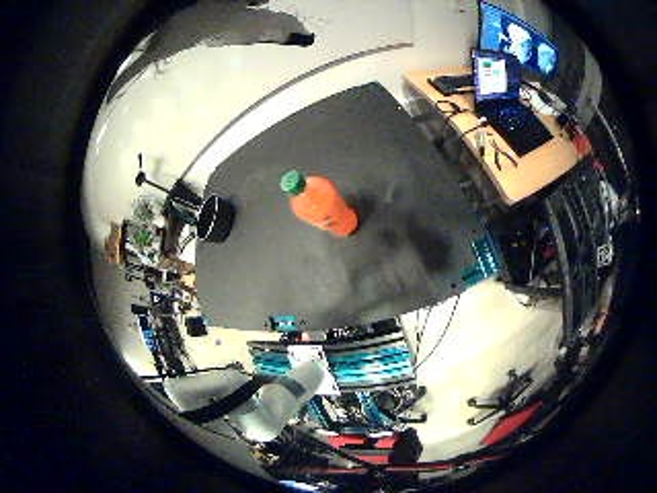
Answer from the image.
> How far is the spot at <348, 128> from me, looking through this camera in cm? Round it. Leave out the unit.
51
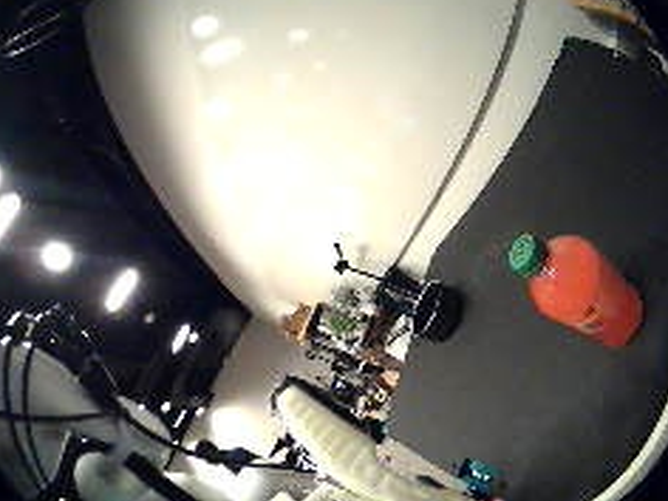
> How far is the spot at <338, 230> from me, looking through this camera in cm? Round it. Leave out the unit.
140
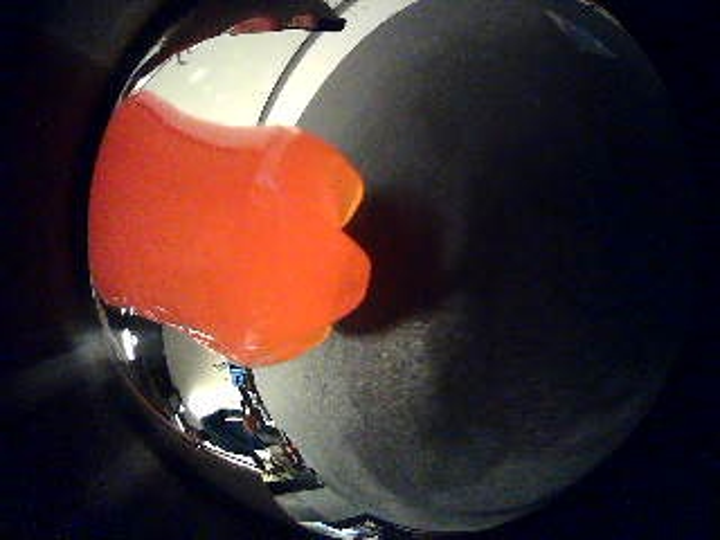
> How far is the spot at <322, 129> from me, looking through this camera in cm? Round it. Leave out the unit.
15
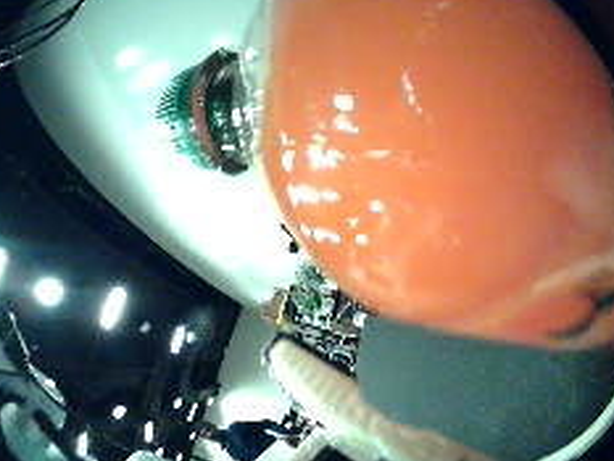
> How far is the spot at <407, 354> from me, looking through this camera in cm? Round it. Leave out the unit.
30
